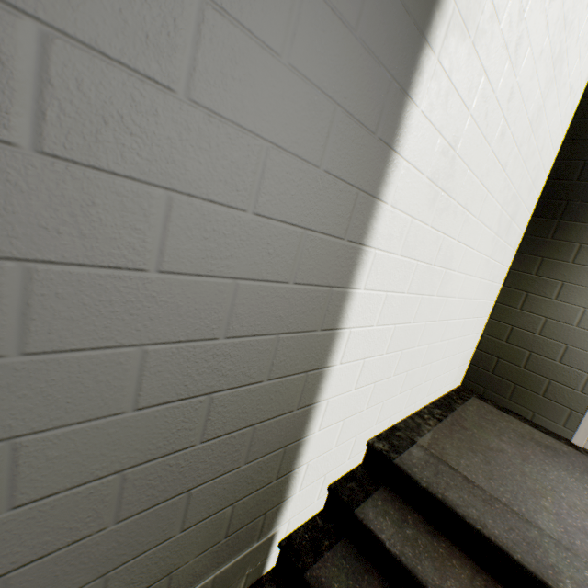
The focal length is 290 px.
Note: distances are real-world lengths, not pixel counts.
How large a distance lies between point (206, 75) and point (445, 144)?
1071mm

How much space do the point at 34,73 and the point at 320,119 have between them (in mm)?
574

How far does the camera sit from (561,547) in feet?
4.50

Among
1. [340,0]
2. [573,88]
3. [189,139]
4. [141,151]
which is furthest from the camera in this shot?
[573,88]

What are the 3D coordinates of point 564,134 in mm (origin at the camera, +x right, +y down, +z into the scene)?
(2349, -1384, 2553)

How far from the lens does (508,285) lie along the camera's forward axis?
2.80 m

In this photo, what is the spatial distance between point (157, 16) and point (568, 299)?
3.30 metres

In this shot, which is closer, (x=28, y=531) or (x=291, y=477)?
(x=28, y=531)

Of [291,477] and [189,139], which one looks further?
[291,477]

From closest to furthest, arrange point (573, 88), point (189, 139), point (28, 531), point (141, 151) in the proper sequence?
1. point (141, 151)
2. point (189, 139)
3. point (28, 531)
4. point (573, 88)

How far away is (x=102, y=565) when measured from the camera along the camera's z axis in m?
0.76

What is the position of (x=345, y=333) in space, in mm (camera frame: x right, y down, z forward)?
(211, 159, 1197)

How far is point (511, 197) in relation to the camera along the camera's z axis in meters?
2.12

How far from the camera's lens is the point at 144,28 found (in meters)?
0.47

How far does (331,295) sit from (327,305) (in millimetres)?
39

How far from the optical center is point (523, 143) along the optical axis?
6.23ft

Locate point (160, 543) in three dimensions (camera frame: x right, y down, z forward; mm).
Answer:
(-400, 747, 880)

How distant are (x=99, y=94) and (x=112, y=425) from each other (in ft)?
2.12

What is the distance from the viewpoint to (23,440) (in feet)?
1.80

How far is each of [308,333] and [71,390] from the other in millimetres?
666

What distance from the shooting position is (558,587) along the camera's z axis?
3.85 feet

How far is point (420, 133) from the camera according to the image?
42.8 inches
